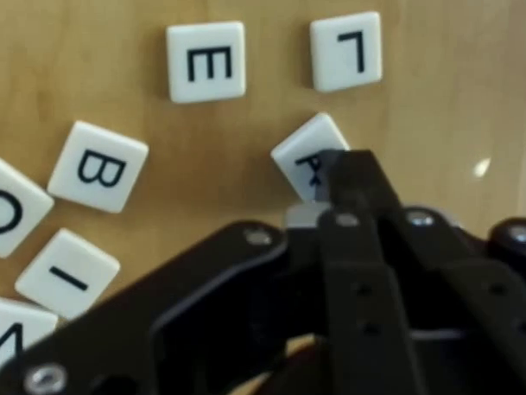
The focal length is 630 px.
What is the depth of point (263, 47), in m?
0.16
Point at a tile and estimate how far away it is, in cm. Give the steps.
Pixel: (307, 152)
Endpoints: (288, 180), (343, 136)
Apparent span = sqrt((343 - 288)^2 + (180 - 136)^2) = 70 px
Real span: about 1.9 cm
Distance from the camera = focal length * real span / apparent span = 630 * 1.9 / 70 = 17.1 cm
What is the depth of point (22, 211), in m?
0.15
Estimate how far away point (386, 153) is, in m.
0.18
